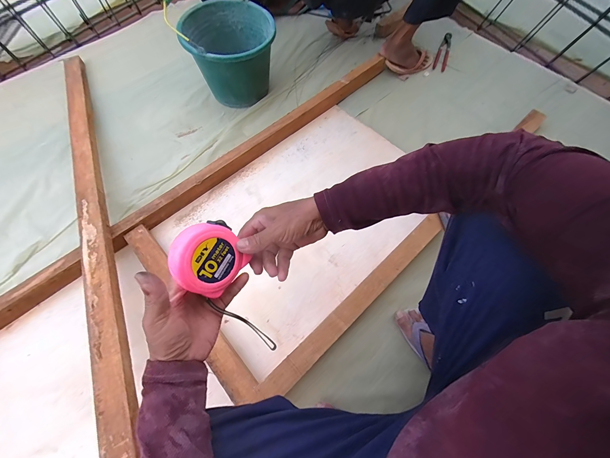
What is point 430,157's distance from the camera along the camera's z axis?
0.31 m

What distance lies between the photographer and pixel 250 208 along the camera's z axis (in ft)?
2.59

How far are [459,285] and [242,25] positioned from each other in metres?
1.05

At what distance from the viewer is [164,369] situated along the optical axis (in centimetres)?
28.7

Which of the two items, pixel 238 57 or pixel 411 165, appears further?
pixel 238 57

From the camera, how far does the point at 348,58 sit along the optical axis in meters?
1.08

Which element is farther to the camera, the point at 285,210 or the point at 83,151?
the point at 83,151

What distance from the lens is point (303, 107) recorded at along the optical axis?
90.4cm

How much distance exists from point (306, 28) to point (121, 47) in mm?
806

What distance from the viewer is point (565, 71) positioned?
1107 millimetres

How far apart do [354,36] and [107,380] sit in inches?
54.28

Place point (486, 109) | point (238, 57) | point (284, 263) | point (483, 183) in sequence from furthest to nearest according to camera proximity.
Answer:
point (486, 109) > point (238, 57) > point (284, 263) > point (483, 183)

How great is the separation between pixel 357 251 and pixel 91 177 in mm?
765

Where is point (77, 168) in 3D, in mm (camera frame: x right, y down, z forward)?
(-650, -174, 762)

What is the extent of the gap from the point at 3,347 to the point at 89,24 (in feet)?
4.16

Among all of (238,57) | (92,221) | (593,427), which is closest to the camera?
(593,427)

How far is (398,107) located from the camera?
1041 mm

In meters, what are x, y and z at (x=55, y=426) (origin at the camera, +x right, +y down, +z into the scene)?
(-0.518, 0.410, 0.554)

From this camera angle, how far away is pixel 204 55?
0.78 metres

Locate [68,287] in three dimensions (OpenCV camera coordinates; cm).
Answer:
(-63.3, 15.7, 71.4)

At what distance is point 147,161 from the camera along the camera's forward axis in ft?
2.89

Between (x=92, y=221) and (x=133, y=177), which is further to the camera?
(x=133, y=177)

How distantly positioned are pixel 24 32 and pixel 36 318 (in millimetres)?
1180
